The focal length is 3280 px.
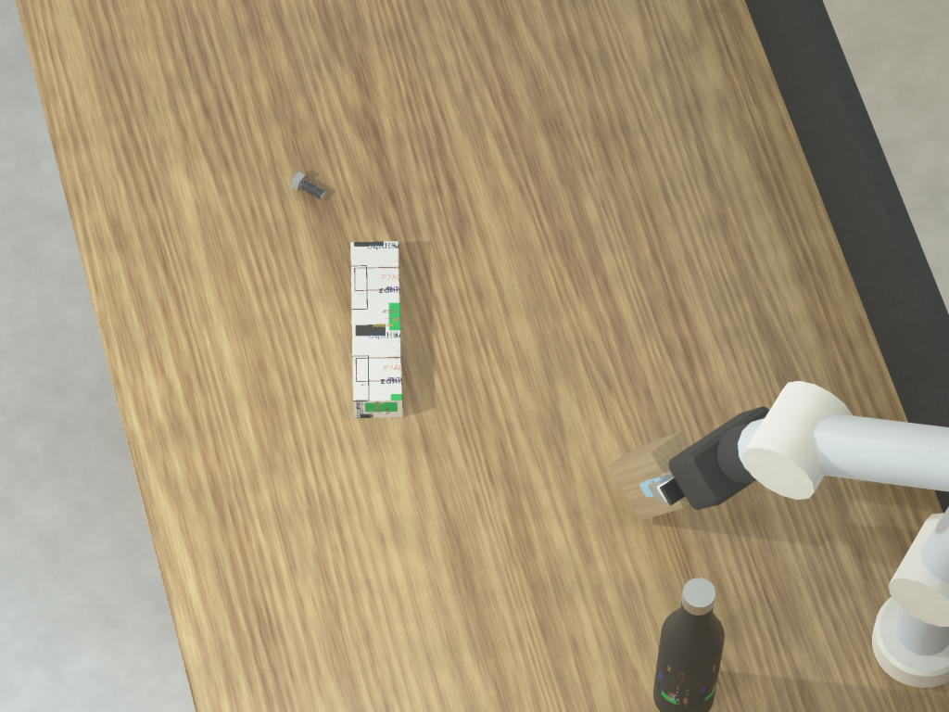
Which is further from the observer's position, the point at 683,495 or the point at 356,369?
the point at 356,369

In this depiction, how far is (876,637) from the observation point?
319.9 cm

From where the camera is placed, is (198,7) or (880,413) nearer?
(880,413)

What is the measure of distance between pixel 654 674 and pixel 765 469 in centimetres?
35.0

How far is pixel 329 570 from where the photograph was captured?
326.6cm

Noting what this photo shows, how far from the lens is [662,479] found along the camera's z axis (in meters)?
3.161

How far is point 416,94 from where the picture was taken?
354.9 cm

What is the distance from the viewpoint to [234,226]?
3465 millimetres

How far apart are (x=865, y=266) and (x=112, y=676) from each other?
1.071m

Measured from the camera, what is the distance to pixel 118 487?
13.085ft

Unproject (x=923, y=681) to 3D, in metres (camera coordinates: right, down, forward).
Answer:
(0.437, 0.317, 3.191)

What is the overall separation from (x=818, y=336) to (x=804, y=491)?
1.607ft

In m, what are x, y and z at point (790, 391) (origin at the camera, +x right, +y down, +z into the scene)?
(0.285, 0.032, 2.950)

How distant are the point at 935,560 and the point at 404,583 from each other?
551mm

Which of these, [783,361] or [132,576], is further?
[132,576]

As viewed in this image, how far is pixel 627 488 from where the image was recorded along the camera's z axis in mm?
3270

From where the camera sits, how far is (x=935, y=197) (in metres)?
4.201

